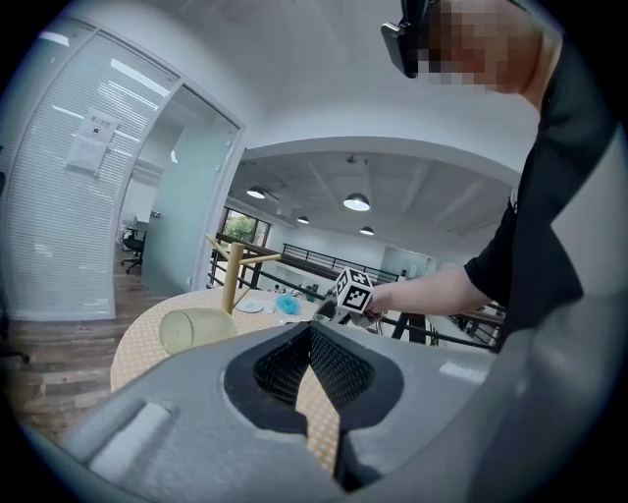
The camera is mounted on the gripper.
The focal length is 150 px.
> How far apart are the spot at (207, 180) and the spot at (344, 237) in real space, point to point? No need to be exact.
589 centimetres.
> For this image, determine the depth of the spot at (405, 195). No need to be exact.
404 centimetres.
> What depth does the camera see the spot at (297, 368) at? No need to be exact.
9 centimetres.
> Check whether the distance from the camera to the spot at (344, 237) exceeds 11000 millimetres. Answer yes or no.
No.
